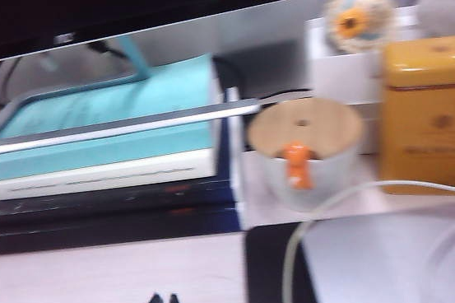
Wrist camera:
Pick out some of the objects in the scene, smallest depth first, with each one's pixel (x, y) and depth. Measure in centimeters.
- orange figurine: [297, 155], 30.5 cm
- white cup with lid: [307, 149], 30.5 cm
- white box: [354, 79], 37.2 cm
- black cable: [100, 46], 48.1 cm
- black cable: [241, 81], 57.7 cm
- black cable: [5, 96], 57.7 cm

